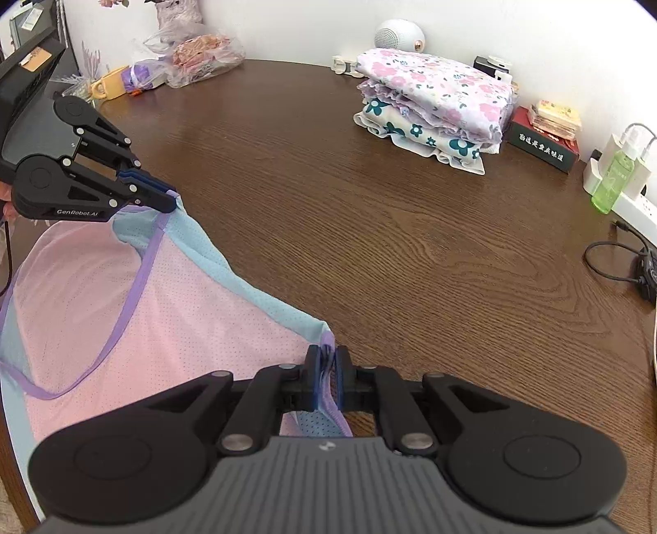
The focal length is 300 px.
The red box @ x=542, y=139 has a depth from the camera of 31.3 centimetres.
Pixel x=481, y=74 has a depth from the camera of 27.3 centimetres.
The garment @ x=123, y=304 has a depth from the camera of 20.7 centimetres.
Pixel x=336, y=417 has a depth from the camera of 14.4 centimetres.
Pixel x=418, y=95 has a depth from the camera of 26.2 centimetres.
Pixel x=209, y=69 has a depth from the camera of 54.0 centimetres.
